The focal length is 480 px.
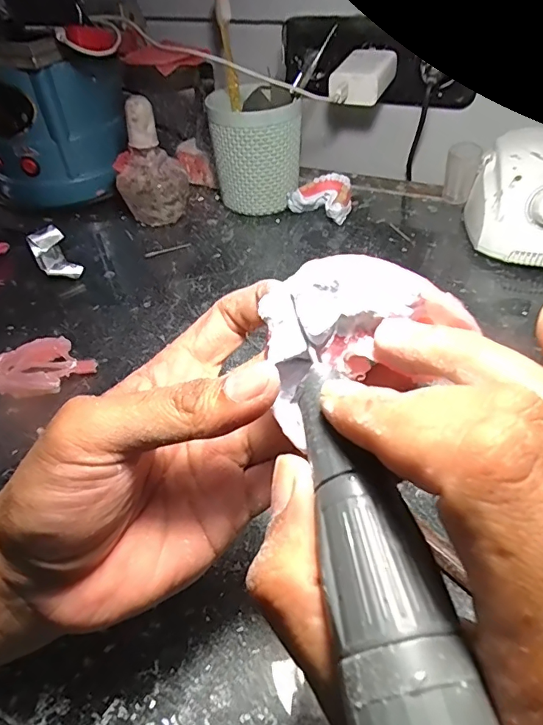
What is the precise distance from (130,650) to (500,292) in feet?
1.250

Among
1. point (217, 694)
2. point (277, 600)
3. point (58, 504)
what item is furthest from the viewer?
point (217, 694)

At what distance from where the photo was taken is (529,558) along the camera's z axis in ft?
0.257

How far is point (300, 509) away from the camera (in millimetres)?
117

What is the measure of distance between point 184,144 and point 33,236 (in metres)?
0.236

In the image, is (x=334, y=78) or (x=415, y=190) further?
(x=415, y=190)

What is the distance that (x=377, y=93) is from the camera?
480 mm

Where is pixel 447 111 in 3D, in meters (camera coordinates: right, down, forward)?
(0.197, -0.280, 0.533)

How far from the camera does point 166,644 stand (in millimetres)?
228

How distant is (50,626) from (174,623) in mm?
73

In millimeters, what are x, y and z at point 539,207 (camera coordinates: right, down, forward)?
(224, -130, 399)

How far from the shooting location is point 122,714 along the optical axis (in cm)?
20.8

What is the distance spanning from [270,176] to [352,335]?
1.299 ft

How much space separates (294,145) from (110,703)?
47.9cm

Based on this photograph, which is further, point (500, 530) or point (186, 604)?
point (186, 604)

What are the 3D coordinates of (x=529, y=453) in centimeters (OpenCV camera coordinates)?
(4.4, 1.6, 8.1)

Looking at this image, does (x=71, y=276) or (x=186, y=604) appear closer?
(x=186, y=604)

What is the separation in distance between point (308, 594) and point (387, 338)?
70 millimetres

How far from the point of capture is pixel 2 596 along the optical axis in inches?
6.43

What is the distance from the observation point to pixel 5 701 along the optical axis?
0.216m

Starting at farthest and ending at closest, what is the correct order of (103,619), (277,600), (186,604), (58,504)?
(186,604), (103,619), (58,504), (277,600)

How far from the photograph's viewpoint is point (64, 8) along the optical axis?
0.593 meters

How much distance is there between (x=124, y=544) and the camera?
17.2 centimetres
